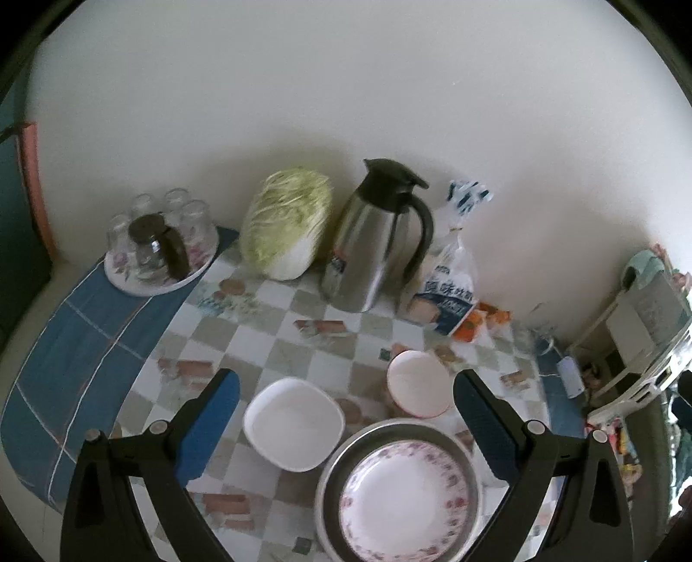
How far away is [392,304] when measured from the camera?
56.2 cm

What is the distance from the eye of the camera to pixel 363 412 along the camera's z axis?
1.246 ft

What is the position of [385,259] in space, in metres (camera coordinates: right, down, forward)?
(0.069, -0.065, 0.449)

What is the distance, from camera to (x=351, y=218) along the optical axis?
40.9 cm

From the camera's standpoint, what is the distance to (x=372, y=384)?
0.417m

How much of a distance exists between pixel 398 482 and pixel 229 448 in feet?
0.752

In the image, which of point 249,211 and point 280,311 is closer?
point 249,211

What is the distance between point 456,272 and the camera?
444 millimetres

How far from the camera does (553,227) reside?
1.452 ft

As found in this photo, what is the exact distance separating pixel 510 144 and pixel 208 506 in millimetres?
738

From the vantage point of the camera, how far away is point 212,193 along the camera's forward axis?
52.4 centimetres

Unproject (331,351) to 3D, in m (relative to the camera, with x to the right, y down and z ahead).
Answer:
(-0.023, 0.091, 0.440)

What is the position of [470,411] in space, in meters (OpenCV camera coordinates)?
(0.050, 0.046, 0.091)

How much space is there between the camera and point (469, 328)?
52.7 cm

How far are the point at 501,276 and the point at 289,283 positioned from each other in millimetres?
484

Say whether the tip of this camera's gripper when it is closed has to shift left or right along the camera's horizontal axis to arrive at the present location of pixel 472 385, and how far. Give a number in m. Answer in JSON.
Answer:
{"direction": "right", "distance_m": 0.051}

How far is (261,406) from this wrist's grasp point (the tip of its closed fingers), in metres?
0.223

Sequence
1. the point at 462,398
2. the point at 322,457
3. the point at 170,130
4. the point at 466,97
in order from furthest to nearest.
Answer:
the point at 170,130 > the point at 466,97 > the point at 322,457 > the point at 462,398

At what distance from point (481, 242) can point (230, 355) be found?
53.1 cm

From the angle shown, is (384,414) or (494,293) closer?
(384,414)

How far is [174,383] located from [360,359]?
1.007 ft

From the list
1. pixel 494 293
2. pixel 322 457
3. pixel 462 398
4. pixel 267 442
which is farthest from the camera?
pixel 494 293

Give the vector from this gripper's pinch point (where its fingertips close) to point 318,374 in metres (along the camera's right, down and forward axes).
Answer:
(-0.042, 0.087, 0.273)

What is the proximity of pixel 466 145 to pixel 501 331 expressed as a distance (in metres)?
0.429

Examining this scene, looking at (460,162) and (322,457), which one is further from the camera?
(460,162)

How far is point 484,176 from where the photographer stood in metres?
0.417

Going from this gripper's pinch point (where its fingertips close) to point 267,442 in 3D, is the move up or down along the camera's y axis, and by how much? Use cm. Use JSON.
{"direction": "down", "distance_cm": 15.3}
